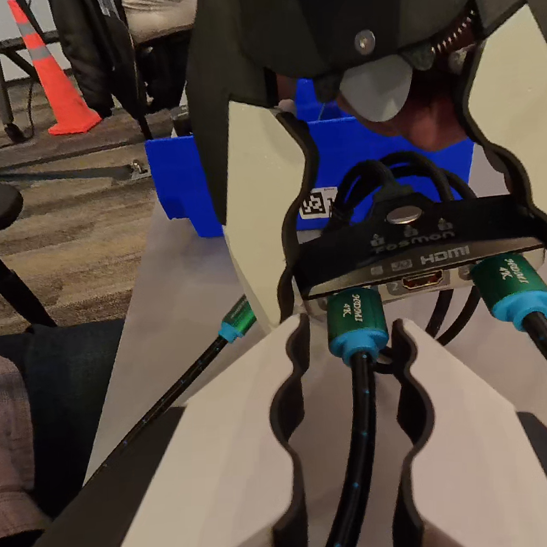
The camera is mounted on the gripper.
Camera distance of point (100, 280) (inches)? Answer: Around 74.3 in.
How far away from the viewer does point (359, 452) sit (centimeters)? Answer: Around 10.1 cm.
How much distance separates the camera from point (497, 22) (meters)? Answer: Around 0.132 m.
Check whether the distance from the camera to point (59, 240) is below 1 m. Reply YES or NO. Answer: NO.
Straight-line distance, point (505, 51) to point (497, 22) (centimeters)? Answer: Around 0.7 cm.
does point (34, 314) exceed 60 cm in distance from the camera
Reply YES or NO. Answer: YES.
